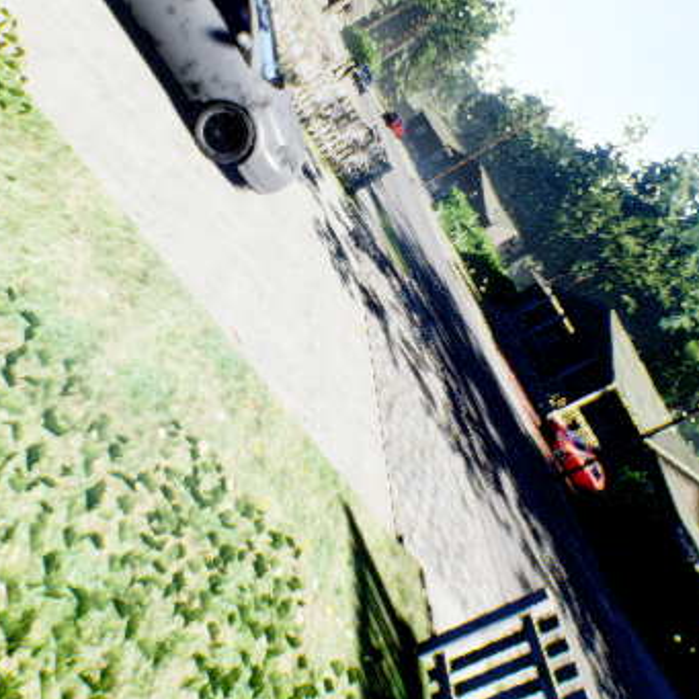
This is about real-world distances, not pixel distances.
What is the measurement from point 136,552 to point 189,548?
1.52 feet

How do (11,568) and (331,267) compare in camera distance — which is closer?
(11,568)

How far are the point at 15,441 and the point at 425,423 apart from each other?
8.24 m

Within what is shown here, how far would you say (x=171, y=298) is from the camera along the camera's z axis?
5.13 metres

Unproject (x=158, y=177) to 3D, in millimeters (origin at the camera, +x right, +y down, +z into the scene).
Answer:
(-1819, -1658, 6009)

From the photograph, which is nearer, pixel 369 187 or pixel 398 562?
pixel 398 562

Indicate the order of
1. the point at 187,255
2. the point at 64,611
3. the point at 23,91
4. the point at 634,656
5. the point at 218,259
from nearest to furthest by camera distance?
1. the point at 64,611
2. the point at 23,91
3. the point at 187,255
4. the point at 218,259
5. the point at 634,656

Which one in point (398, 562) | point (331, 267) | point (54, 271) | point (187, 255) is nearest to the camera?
point (54, 271)

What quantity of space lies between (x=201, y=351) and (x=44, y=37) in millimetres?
3015

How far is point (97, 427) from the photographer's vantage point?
3676 mm

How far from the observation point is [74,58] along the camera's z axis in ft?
18.2

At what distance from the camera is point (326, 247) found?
11089mm

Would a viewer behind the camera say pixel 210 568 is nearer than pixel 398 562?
Yes

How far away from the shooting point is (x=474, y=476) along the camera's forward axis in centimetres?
1255

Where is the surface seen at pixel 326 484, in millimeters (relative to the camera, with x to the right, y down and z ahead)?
(-215, 1164, 6214)

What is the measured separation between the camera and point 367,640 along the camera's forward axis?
551cm

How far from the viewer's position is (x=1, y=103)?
13.6 ft

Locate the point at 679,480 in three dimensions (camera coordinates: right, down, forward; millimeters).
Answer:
(18794, 7085, 39640)

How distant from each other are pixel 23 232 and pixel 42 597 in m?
2.05

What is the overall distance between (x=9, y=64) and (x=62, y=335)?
7.44ft

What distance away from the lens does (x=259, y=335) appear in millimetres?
6428

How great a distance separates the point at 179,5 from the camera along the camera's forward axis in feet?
22.1

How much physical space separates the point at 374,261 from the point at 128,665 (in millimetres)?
11949
